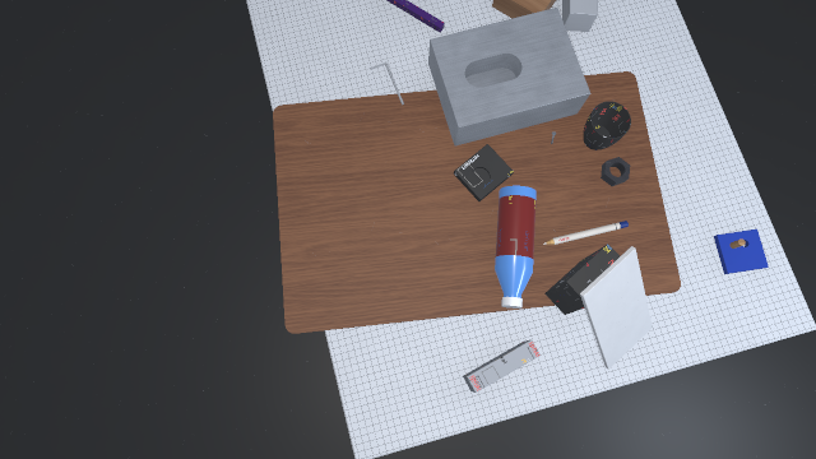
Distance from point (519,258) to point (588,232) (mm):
136 millimetres
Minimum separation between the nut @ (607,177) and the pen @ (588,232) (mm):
60 millimetres
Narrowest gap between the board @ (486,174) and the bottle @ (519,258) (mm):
11 millimetres
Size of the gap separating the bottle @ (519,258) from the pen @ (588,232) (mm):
24 millimetres
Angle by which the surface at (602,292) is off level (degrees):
53°
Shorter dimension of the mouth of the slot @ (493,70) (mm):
47 millimetres
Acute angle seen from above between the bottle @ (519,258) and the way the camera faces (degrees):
5°
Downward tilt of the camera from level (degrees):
77°
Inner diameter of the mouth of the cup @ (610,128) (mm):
59 millimetres
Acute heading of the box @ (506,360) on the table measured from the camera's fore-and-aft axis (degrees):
61°
